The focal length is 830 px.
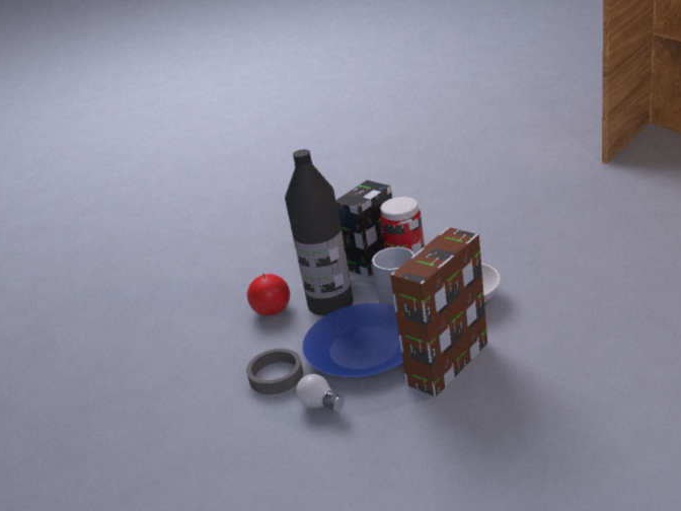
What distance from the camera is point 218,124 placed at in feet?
8.170

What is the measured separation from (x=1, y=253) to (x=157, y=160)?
519 mm

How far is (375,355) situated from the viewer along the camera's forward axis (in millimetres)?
1405

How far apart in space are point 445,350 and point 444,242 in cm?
16.8

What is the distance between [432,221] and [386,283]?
1.115 ft

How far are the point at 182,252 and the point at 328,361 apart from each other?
22.36 inches

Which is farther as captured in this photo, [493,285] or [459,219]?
[459,219]

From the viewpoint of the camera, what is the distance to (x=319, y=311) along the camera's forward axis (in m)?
1.536

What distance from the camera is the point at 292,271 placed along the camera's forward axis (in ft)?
5.557

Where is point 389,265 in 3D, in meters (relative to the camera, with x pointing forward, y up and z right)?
(1.546, -0.018, 0.092)

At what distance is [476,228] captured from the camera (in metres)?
1.725

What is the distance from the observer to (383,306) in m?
1.494

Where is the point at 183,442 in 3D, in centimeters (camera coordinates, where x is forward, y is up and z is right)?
(130.1, -29.1, -24.4)

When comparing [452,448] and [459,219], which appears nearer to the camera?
[452,448]

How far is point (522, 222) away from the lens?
1717 millimetres

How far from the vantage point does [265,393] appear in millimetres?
1369
